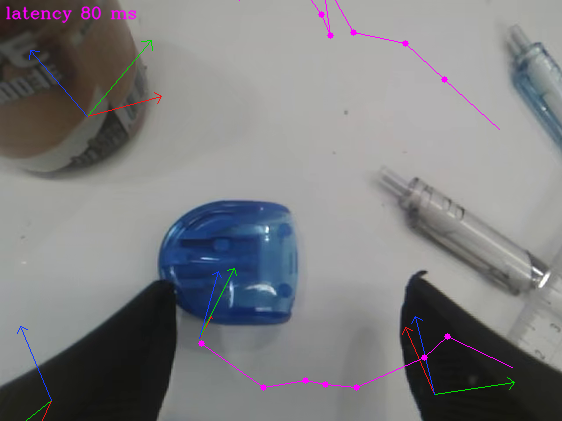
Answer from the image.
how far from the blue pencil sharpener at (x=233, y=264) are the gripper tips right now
2.1cm
